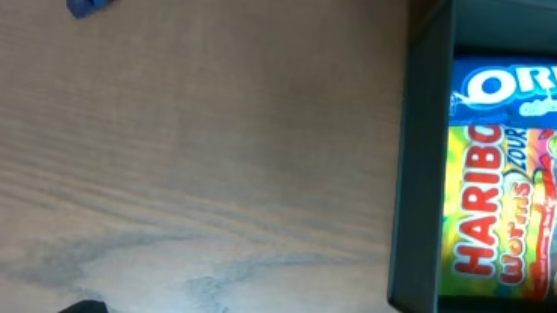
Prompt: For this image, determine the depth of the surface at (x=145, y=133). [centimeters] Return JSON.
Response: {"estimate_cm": 32.8}

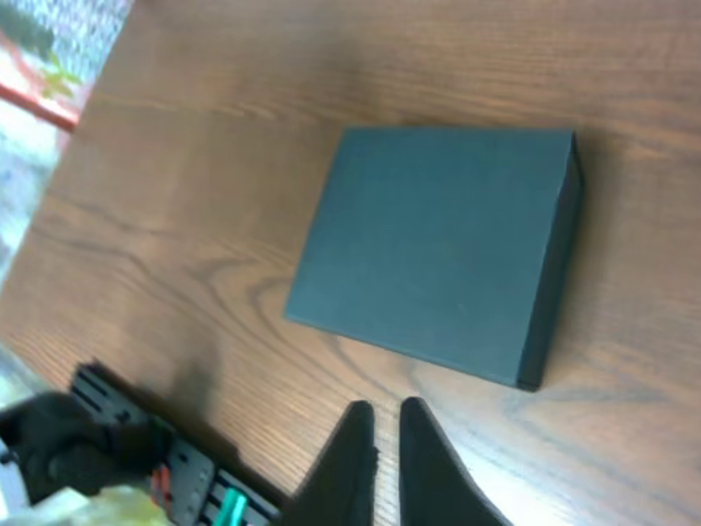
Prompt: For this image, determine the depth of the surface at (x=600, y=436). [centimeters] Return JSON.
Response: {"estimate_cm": 33.1}

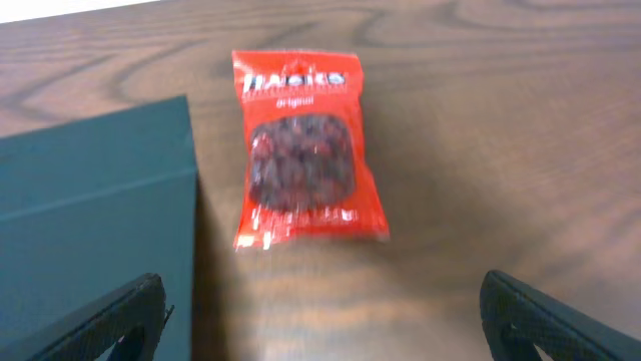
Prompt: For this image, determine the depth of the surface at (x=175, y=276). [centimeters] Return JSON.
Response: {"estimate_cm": 20.2}

